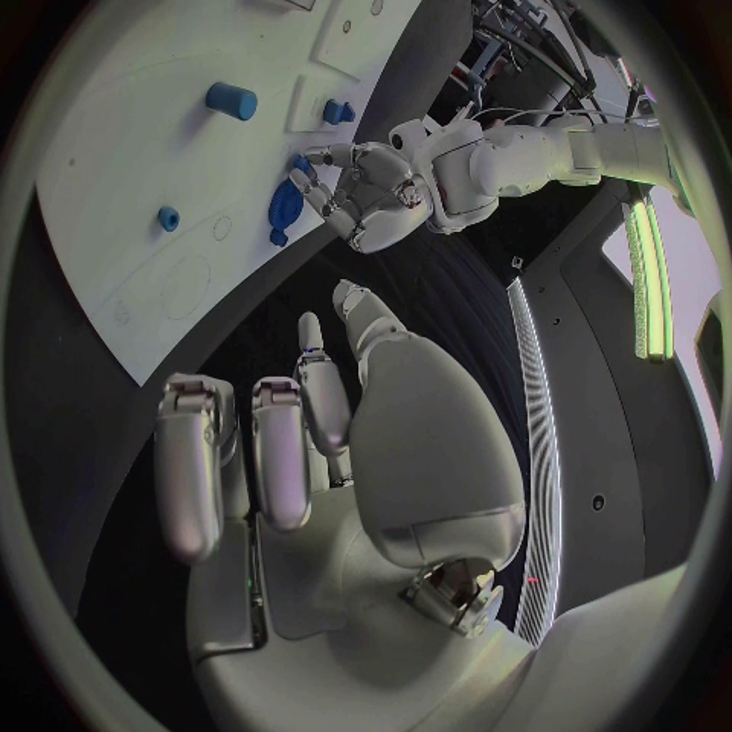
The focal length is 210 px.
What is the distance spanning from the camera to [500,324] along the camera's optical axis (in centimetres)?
198.8

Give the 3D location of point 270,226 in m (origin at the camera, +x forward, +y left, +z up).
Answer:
(0.241, 0.122, 0.151)

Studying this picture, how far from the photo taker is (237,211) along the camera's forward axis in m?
0.170

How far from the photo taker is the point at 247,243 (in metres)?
0.218

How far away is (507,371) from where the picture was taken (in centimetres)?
163.4

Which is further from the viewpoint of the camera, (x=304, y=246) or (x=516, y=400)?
(x=516, y=400)

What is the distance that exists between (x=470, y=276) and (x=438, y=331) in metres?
1.160

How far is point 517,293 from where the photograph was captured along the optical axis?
2.579 meters

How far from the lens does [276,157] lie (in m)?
0.169

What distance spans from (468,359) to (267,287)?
51.81 inches

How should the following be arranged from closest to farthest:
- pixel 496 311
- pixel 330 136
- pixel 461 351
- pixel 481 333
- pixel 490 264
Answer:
pixel 330 136, pixel 461 351, pixel 481 333, pixel 496 311, pixel 490 264

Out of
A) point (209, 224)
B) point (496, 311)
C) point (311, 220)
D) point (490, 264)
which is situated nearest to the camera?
point (209, 224)

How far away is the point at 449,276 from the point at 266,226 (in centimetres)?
165.9

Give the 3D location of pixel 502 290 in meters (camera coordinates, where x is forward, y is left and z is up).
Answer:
(2.609, -2.168, 0.900)

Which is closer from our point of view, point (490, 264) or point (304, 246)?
point (304, 246)

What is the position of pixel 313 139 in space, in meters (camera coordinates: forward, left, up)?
(0.195, 0.059, 0.226)

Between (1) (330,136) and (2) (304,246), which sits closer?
(1) (330,136)

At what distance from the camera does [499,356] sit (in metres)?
1.639

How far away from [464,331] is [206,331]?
1.515 meters

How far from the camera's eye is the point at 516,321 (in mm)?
2366

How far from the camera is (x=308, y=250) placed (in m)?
0.432

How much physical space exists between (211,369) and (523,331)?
10.088 ft

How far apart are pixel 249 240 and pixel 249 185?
6.5 centimetres
